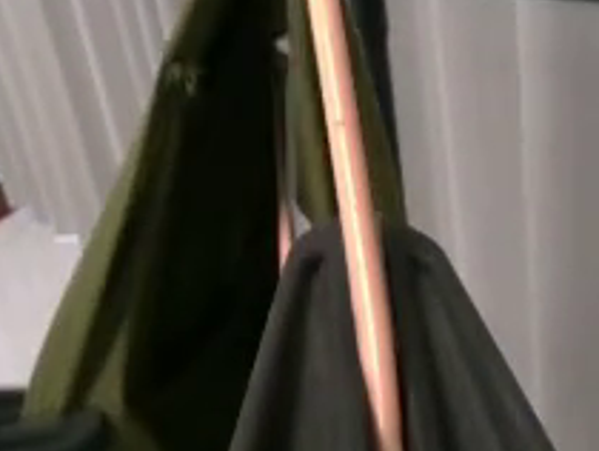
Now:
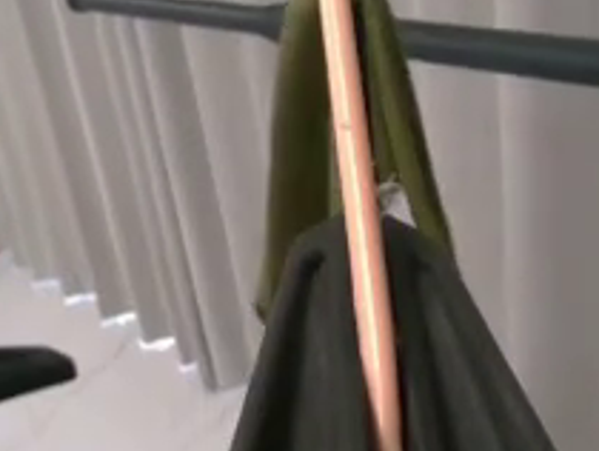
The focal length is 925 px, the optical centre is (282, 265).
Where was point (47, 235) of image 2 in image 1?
[65, 190]
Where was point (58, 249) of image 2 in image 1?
[76, 205]
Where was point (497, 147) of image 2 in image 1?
[517, 83]
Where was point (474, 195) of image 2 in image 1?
[494, 133]
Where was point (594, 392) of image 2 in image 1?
out of view
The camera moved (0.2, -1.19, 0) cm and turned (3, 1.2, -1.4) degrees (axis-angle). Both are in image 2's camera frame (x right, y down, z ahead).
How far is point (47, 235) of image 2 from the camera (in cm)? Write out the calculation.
In image 1: (65, 190)
Lens distortion: small
Corrected for the turn = (65, 190) rotated by (-3, -1.2, 1.4) degrees = (46, 233)
Parallax in y = 233 - 235 = -2 px, too small to triangulate
Estimated depth ≈ 286.4 cm
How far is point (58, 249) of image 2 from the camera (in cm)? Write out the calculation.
In image 1: (76, 205)
Lens distortion: small
Corrected for the turn = (76, 205) rotated by (-3, -1.2, 1.4) degrees = (57, 248)
Parallax in x = 57 - 58 = -1 px, too small to triangulate
Estimated depth ≈ 286.0 cm
